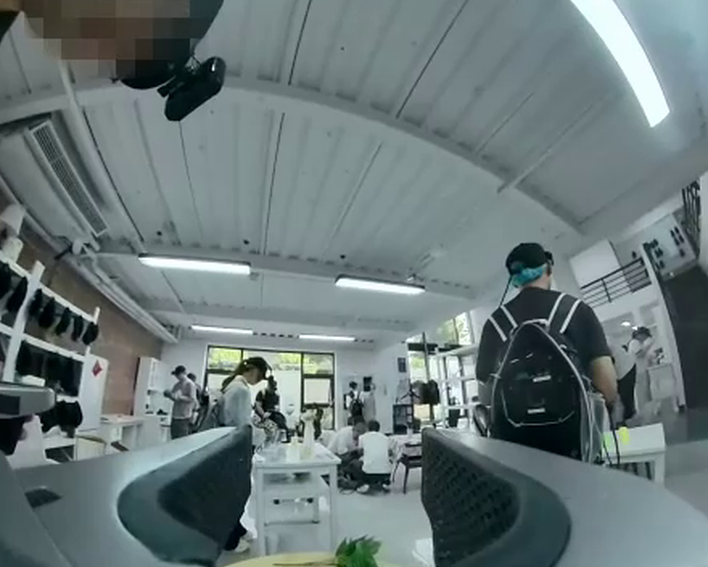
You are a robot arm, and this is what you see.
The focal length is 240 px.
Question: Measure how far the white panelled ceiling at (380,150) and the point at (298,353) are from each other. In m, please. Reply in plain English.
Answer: A straight line from the white panelled ceiling at (380,150) to the point at (298,353) would be 3.915 metres long.

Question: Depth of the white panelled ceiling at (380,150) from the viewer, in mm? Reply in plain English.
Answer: The camera sees the white panelled ceiling at (380,150) at a depth of 1750 millimetres.

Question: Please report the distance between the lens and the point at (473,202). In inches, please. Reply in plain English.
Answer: From where the picture was taken, the point at (473,202) is about 87.4 inches away.

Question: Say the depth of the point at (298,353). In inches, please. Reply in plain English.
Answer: The z-distance from the camera to the point at (298,353) is 180.0 inches.

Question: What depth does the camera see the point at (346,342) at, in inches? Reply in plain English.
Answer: The camera sees the point at (346,342) at a depth of 182.8 inches.

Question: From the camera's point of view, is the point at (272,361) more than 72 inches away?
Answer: Yep

